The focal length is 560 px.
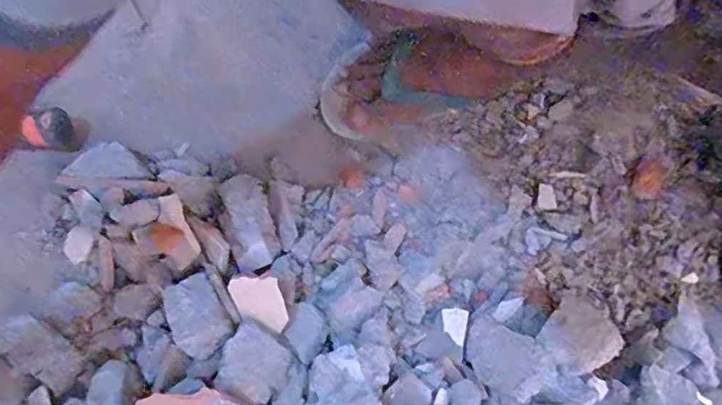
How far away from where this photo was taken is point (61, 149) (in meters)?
0.515

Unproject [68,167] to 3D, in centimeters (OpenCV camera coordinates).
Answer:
(-27.7, -3.3, 52.1)

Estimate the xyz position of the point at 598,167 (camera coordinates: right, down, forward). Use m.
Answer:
(0.237, -0.035, 0.574)

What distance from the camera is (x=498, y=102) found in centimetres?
59.1

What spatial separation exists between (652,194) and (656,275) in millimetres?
83

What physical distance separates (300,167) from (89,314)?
0.778 ft

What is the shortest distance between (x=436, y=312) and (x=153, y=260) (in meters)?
0.259

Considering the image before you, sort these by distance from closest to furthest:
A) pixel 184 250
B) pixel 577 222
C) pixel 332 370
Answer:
pixel 332 370
pixel 184 250
pixel 577 222

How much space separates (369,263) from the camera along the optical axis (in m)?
0.512

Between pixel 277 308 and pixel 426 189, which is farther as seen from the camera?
pixel 426 189

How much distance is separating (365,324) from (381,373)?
5.4 centimetres

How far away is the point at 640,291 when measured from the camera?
52.7cm

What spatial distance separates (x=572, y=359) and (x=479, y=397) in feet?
0.276

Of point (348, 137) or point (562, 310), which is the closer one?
point (562, 310)

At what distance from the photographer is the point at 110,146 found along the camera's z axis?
540 millimetres

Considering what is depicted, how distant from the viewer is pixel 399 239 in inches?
20.84

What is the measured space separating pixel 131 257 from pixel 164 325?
0.072 metres

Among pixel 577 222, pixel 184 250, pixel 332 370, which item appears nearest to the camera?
pixel 332 370

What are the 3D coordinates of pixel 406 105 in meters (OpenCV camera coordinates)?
(0.047, -0.100, 0.581)

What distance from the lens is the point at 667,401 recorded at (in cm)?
46.6

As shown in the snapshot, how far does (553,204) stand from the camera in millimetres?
562

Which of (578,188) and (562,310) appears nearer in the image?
(562,310)

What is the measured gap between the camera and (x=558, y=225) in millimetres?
553
